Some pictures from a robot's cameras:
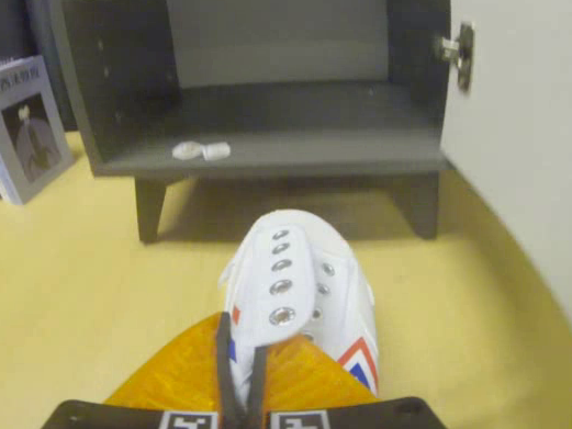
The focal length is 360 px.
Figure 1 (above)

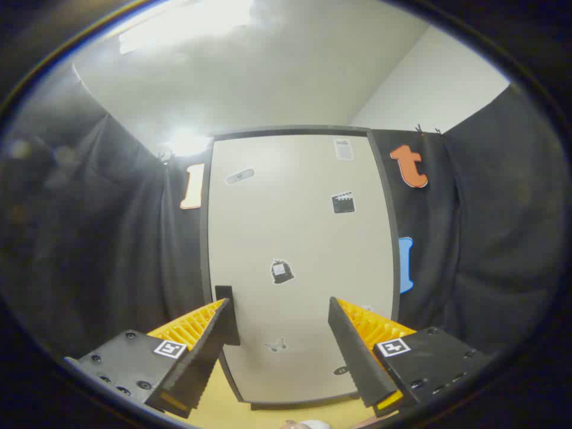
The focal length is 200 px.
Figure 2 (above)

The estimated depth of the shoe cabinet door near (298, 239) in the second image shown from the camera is 315 millimeters.
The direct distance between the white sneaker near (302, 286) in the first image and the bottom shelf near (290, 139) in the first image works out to 241 millimeters.
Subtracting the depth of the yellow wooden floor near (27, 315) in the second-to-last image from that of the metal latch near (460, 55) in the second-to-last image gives -73 millimeters.
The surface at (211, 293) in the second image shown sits 286 millimeters from the camera.
